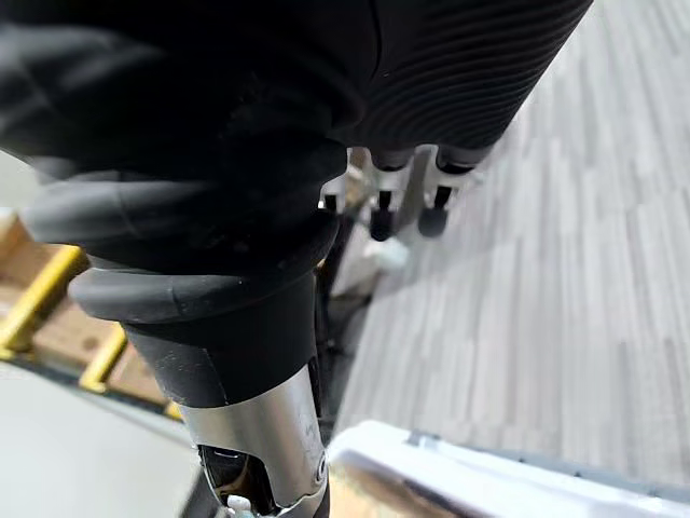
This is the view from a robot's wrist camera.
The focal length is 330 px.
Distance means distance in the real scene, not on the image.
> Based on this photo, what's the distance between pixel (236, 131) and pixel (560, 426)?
73.1cm.
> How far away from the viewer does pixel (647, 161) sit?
65.9cm.
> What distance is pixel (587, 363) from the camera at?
58.7cm.
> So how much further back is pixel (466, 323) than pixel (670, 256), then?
35.3cm.
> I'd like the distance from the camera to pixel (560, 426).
57.8cm.
